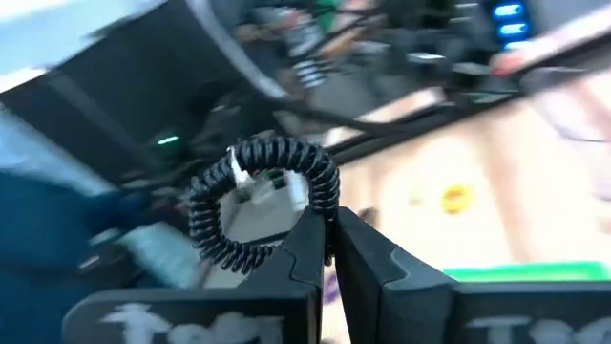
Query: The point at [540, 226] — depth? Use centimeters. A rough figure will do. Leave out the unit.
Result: 38
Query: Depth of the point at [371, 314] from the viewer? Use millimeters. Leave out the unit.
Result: 67
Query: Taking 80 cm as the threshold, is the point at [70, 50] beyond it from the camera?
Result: yes
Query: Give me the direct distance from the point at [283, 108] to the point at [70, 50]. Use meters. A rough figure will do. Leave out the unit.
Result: 1.55
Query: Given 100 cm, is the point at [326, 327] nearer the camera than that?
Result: yes
